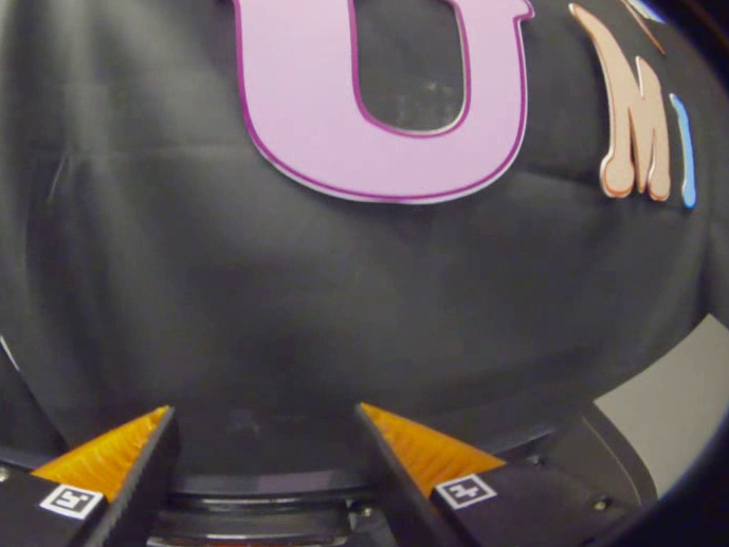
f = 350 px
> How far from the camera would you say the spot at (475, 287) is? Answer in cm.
38.0cm
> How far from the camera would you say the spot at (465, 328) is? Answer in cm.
39.9cm
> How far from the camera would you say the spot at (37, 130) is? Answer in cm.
16.0cm
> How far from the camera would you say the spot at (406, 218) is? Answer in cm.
33.2cm
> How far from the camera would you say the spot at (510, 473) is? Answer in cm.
8.1cm
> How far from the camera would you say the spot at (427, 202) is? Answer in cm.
32.7cm
